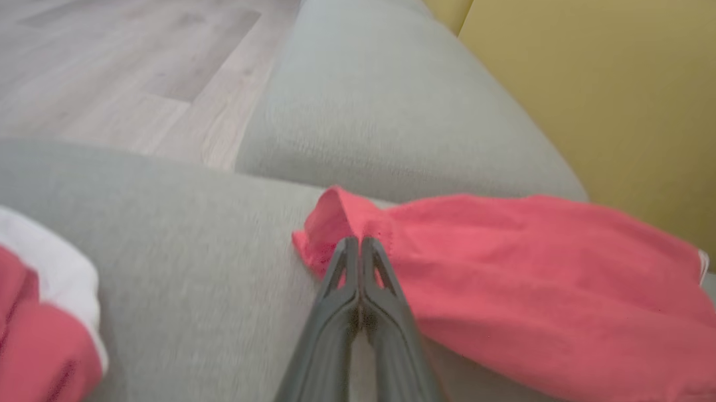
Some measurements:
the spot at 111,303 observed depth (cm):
16.4
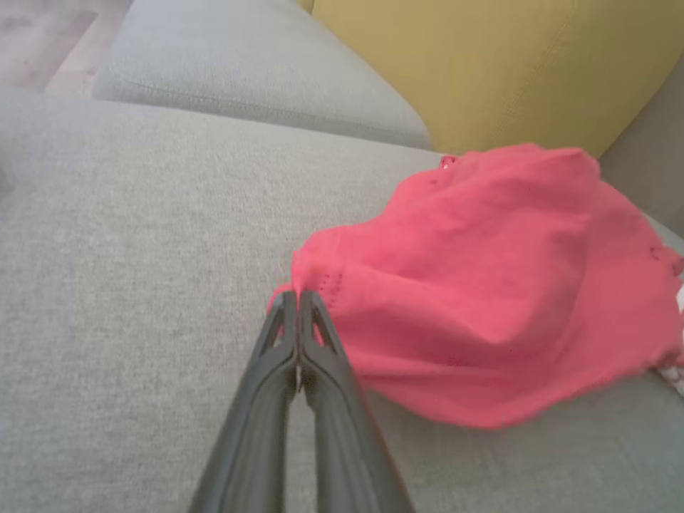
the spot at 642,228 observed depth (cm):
29.8
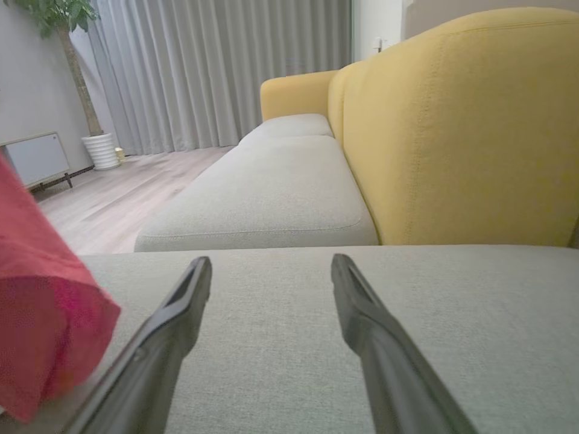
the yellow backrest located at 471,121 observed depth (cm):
46.9
